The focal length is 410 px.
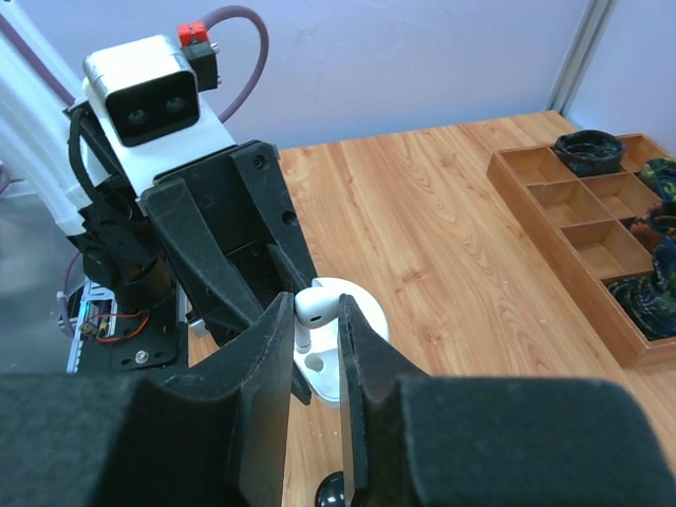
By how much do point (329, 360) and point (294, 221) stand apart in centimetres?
7.8

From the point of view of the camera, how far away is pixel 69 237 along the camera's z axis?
1.268 feet

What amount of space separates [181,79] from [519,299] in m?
0.46

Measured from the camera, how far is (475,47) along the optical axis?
0.70m

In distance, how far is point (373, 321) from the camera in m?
0.16

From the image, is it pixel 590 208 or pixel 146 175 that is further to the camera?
pixel 590 208

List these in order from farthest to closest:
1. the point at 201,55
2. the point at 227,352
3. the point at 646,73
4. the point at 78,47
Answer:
1. the point at 646,73
2. the point at 78,47
3. the point at 201,55
4. the point at 227,352

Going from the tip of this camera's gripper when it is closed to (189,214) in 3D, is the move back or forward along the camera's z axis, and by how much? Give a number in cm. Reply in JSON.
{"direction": "forward", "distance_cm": 4.7}

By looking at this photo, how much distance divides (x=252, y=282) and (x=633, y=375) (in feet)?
1.43

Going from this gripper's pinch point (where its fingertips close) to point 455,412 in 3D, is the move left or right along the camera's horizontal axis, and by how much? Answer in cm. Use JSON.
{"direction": "right", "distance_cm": 1.6}

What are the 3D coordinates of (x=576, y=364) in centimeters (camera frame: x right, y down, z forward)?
(26.5, 12.5, 44.7)

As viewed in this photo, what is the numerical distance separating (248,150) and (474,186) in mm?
518

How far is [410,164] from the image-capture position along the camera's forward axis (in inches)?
27.19

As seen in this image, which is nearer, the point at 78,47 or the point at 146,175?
the point at 146,175

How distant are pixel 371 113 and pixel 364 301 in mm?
644

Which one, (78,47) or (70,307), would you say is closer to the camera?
(70,307)

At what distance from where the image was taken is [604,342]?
46.2cm

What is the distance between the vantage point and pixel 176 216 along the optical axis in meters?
0.19

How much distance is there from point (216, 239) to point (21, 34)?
213 mm

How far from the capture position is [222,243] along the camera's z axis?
22.4cm

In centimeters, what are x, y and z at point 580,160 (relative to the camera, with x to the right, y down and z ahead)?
(34.9, -12.9, 57.9)

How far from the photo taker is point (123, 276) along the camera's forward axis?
41.0 cm

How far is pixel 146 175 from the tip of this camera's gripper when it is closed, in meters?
0.12

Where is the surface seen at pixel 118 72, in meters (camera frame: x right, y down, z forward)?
(-0.091, -0.075, 0.171)

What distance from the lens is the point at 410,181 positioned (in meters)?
0.66

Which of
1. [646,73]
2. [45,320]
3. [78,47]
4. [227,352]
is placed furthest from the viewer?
[646,73]

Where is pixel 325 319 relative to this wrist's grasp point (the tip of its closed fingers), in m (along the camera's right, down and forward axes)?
(0.003, 0.005, -0.005)
